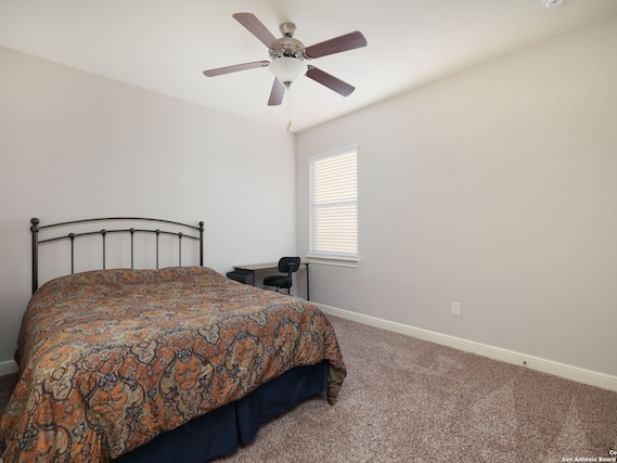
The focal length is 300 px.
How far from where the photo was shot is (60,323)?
5.23ft

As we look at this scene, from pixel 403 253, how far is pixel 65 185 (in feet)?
11.1

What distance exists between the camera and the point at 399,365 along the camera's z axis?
2.54m

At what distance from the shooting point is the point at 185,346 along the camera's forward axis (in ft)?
4.66

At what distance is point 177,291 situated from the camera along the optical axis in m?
2.50

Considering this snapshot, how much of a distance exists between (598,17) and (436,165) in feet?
4.77

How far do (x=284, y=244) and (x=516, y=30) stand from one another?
3.42 meters

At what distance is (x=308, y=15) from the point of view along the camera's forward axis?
210 centimetres

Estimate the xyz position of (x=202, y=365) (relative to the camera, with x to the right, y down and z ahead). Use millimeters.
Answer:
(-511, 646, 1435)

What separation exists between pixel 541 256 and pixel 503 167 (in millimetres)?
799

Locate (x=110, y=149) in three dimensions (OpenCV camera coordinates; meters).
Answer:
(-1.97, -0.82, 2.96)

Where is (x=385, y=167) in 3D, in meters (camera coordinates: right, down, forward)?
(0.89, -0.74, 3.47)

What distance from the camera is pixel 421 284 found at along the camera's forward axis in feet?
10.4

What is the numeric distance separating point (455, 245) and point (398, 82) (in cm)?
174

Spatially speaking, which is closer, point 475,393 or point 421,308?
point 475,393

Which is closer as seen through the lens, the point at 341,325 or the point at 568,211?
the point at 568,211

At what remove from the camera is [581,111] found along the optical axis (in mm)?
2221

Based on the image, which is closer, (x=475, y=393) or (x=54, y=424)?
(x=54, y=424)

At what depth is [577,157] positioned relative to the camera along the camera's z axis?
2238 millimetres

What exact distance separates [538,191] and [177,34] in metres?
3.09

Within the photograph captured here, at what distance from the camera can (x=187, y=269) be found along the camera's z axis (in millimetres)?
3101

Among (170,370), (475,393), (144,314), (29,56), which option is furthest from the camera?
(29,56)

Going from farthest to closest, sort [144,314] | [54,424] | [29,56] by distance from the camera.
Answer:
1. [29,56]
2. [144,314]
3. [54,424]
